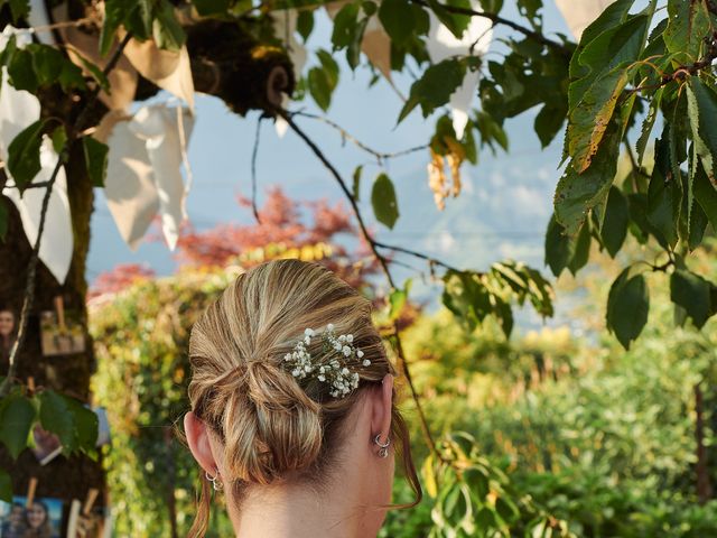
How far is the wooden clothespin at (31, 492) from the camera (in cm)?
169.3
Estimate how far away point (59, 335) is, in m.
1.728
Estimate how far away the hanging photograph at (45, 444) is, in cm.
168.9
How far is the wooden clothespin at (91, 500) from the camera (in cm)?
176.0
